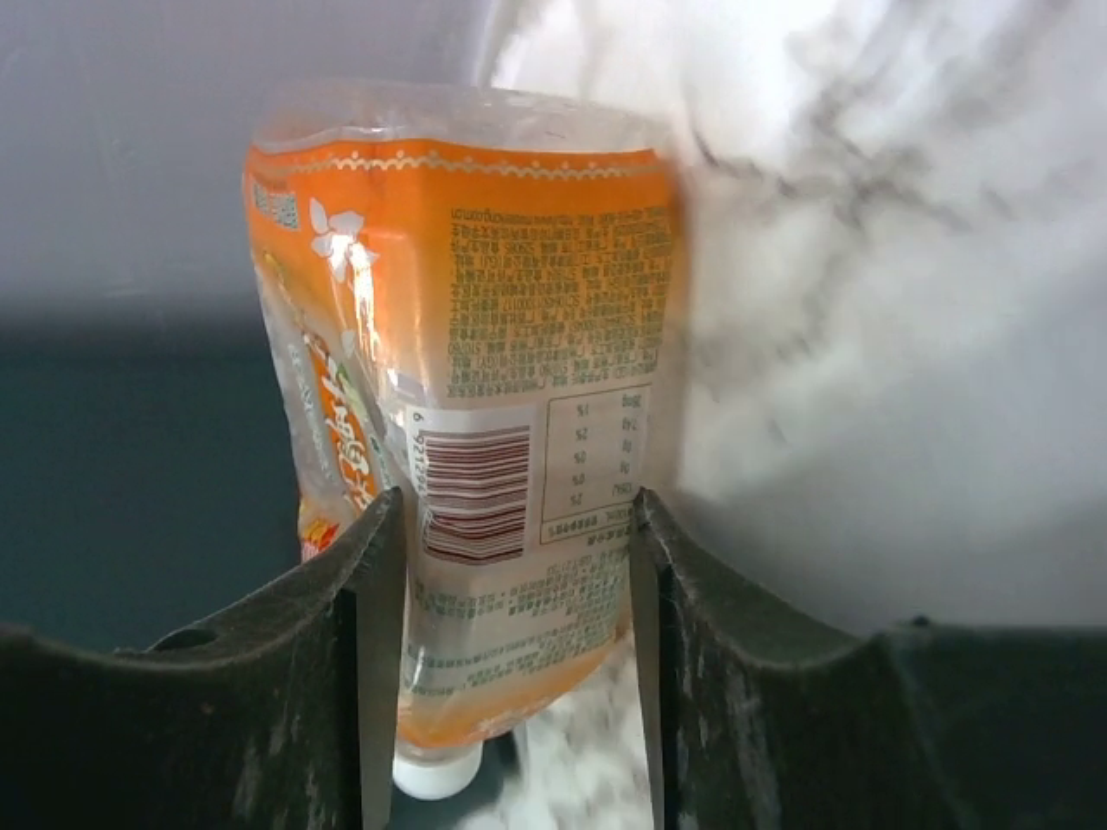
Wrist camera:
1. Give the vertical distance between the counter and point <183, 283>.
3.5 in.
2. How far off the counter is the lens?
3.4 in.
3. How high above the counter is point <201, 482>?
3.6 in.
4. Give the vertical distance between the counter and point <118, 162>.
4.0 in.
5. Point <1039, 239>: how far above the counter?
0.0 in.
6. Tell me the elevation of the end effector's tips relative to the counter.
1.0 in.
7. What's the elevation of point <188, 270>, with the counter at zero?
3.4 in.
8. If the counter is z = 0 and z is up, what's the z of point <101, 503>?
4.9 in.
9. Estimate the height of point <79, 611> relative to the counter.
5.3 in.
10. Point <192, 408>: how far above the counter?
3.6 in.
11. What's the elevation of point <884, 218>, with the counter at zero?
0.0 in.
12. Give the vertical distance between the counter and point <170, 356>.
3.8 in.
